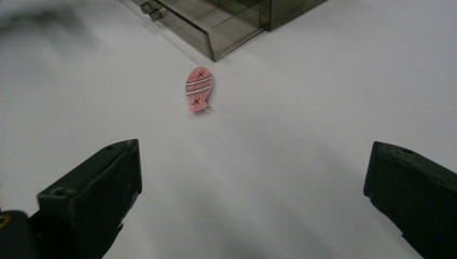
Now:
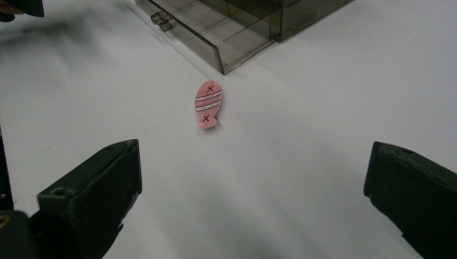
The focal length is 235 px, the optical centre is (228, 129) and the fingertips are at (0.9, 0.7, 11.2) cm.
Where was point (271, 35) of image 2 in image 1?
[260, 24]
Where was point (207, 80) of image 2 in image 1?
[197, 66]
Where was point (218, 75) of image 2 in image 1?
[208, 61]
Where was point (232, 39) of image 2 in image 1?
[222, 27]
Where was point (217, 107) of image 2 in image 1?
[207, 91]
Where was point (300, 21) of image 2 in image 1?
[288, 11]
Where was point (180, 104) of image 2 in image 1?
[171, 89]
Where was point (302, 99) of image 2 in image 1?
[292, 85]
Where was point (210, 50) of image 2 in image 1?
[201, 36]
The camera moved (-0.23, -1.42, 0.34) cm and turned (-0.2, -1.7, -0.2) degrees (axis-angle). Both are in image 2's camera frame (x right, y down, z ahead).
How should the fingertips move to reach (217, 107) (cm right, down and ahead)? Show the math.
In image 1: (207, 91)
Lens distortion: small
Without the rotation = (207, 91) rotated by (0.2, 1.7, 0.2) degrees = (214, 90)
Parallax in y = 90 − 107 = -17 px
Pixels from centre = 90 − 129 = -39 px
Depth = (focal length × move down − pixels from centre × move ahead) / parallax = (235 × (-1.42) − (-39) × 0.34) / (-17) = (-333.7 − (-13.26)) / (-17) = -320.44 / (-17) = 18.8 cm
Right of the camera = (x − centre x) × depth / focal length = (217 − 228) × 18.8 / 235 = -0.9 cm
Down from the camera = (y − centre y) × depth / focal length = (107 − 129) × 18.8 / 235 = -1.8 cm
From the fingertips = (right, down, depth) − fingertips = (-0.9, -1.8, 18.8) − (0.9, 0.7, 11.2) = (-1.8, -2.5, 7.6) cm
Is that point where the fingertips would close? no
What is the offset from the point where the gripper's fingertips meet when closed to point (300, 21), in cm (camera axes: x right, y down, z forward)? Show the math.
In image 1: (288, 11)
Lens distortion: small
Without the rotation = (288, 11) rotated by (0.2, 1.7, 0.2) degrees = (296, 9)
Parallax in y = 9 − 21 = -12 px
Pixels from centre = 9 − 129 = -120 px
Depth = (focal length × move down − pixels from centre × move ahead) / parallax = (235 × (-1.42) − (-120) × 0.34) / (-12) = (-333.7 − (-40.8)) / (-12) = -292.9 / (-12) = 24.4 cm
Right of the camera = (x − centre x) × depth / focal length = (300 − 228) × 24.4 / 235 = 7.5 cm
Down from the camera = (y − centre y) × depth / focal length = (21 − 129) × 24.4 / 235 = -11.2 cm
From the fingertips = (right, down, depth) − fingertips = (7.5, -11.2, 24.4) − (0.9, 0.7, 11.2) = (6.6, -11.9, 13.2) cm
Is that point where the fingertips would close? no
